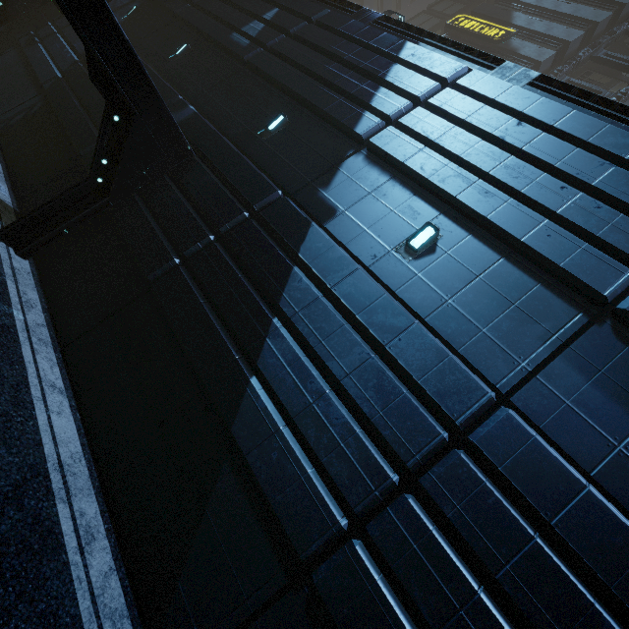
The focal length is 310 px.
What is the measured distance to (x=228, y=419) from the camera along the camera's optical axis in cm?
516

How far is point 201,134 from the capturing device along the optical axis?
8.84m

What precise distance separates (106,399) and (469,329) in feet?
22.1

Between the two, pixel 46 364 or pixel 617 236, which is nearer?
pixel 617 236

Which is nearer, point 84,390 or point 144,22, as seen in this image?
point 84,390

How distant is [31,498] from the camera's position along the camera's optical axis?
4.15 meters

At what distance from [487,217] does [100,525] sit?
8.37 m

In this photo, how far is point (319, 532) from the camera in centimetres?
427

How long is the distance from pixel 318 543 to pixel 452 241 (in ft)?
18.3

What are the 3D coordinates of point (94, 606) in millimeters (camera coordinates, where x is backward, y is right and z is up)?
(-3967, -2771, -3688)

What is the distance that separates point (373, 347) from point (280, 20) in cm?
1242

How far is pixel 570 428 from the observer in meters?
4.46

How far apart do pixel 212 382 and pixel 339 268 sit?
3.12m

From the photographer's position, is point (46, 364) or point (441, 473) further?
point (46, 364)

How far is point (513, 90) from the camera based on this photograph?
7.39 m

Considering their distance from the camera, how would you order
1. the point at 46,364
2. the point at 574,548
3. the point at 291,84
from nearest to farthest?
the point at 574,548
the point at 46,364
the point at 291,84

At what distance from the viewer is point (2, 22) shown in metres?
15.9

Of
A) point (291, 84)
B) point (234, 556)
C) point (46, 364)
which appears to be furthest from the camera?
point (291, 84)

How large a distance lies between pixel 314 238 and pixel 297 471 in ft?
14.2

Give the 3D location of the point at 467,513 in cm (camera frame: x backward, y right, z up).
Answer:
(-408, 198, -258)

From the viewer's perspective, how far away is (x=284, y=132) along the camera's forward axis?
8.57 m

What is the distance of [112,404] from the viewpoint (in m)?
5.89

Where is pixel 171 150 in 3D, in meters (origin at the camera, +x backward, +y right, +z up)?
(-8.02, -3.65, 4.17)
